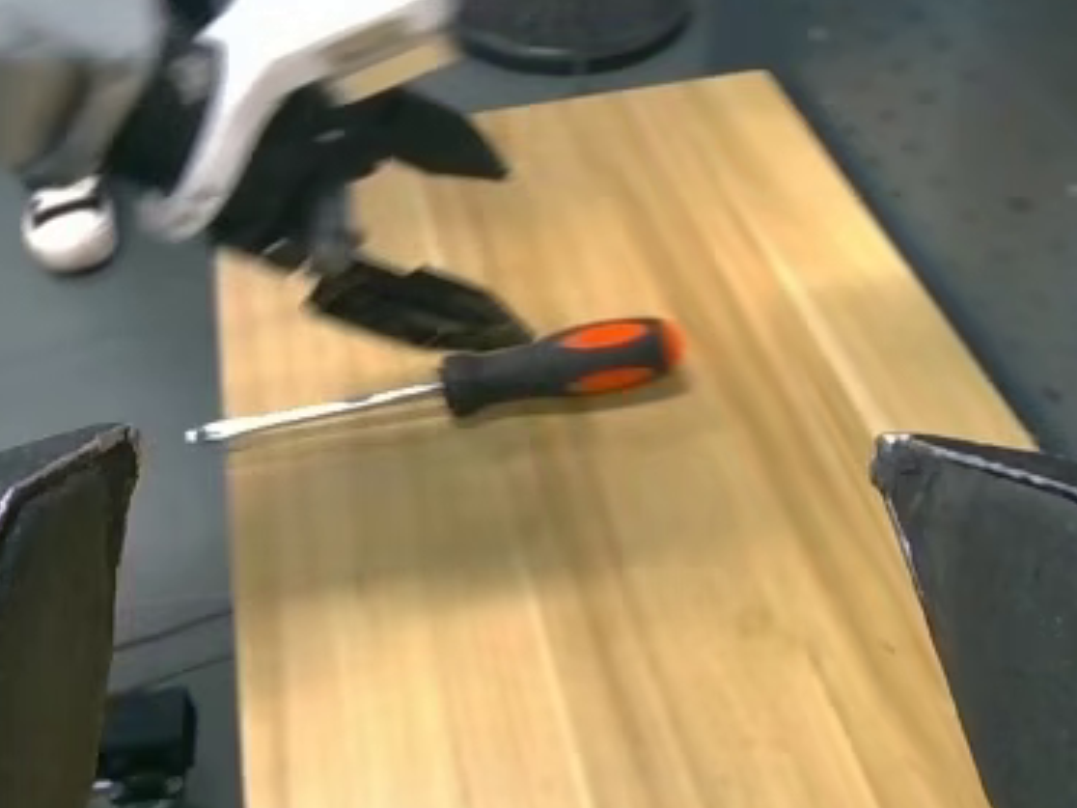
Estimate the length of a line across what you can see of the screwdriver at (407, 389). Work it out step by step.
True span: about 17.7 cm
Edge pixels: (207, 423), (681, 344)
Span in pixels = sqrt((681 - 207)^2 + (423 - 344)^2) = 481 px
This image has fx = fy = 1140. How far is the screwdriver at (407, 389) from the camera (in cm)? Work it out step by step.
Depth = focal length * true span / span in pixels = 1140 * 17.7 / 481 = 42.0 cm
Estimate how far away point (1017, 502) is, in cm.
8.4
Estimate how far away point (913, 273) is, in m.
0.48
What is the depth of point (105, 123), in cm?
32.1
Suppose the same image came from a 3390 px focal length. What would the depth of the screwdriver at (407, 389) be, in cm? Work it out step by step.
Depth = focal length * true span / span in pixels = 3390 * 17.7 / 481 = 124.7 cm
